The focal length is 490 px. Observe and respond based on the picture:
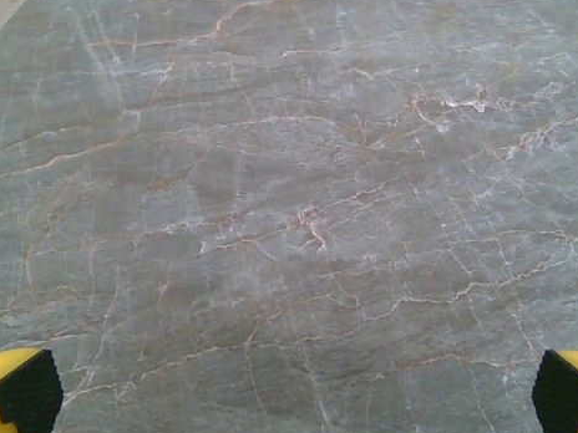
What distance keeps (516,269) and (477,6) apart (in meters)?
0.185

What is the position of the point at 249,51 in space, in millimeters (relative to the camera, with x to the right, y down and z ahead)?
(-23, -96, 281)

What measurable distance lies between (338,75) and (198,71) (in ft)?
0.257

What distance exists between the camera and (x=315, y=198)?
21.2 cm

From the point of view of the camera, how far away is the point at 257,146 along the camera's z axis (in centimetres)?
23.3

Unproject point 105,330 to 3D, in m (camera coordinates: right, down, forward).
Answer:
(-0.068, 0.042, 0.182)

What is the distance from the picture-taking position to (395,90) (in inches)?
9.89

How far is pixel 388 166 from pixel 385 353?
8.7 cm

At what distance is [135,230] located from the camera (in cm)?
20.8

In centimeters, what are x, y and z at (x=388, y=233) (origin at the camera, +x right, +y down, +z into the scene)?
(4.0, 0.7, 19.9)

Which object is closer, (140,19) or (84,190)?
(84,190)

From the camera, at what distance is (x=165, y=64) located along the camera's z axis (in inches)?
10.97

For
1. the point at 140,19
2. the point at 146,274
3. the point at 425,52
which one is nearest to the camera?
the point at 146,274

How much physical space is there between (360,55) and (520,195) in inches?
4.71

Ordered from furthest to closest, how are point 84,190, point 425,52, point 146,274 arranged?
point 425,52 → point 84,190 → point 146,274

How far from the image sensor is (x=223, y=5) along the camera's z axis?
312mm

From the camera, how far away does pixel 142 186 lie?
223 mm

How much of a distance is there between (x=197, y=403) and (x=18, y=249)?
4.16 inches

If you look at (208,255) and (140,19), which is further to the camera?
(140,19)

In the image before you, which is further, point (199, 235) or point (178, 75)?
point (178, 75)

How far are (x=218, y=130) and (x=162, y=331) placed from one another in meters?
0.106

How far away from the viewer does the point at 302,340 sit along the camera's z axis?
0.573ft

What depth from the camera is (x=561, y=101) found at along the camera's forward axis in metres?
0.238
